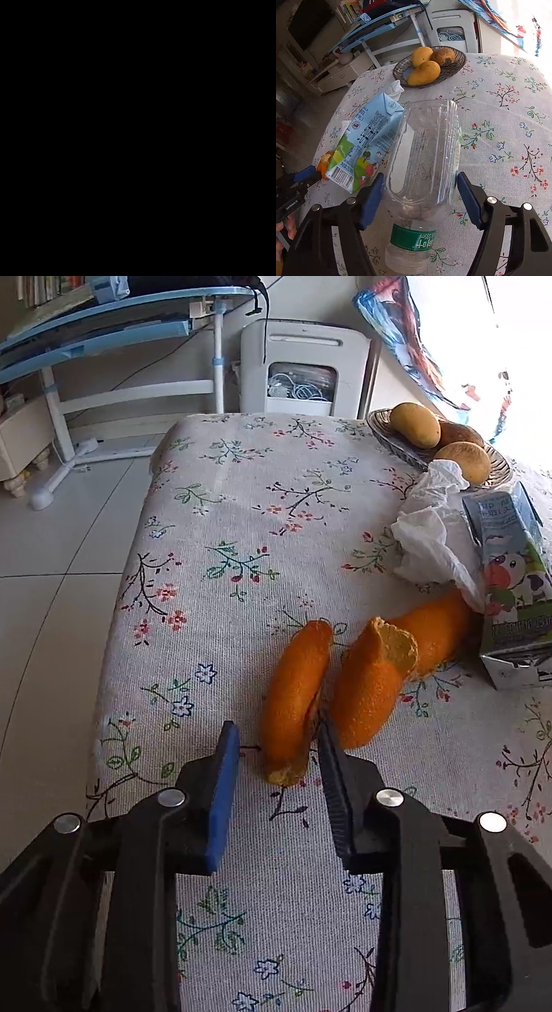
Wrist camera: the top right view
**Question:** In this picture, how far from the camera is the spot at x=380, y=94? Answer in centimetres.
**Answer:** 15 centimetres

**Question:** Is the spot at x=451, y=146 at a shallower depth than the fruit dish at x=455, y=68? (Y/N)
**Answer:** Y

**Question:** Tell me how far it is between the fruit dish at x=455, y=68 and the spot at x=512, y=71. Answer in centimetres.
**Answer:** 11 centimetres

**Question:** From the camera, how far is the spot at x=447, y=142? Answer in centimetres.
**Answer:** 10 centimetres

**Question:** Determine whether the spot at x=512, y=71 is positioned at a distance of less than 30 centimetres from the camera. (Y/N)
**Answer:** Y

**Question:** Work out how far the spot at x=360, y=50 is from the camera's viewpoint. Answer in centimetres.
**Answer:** 112 centimetres

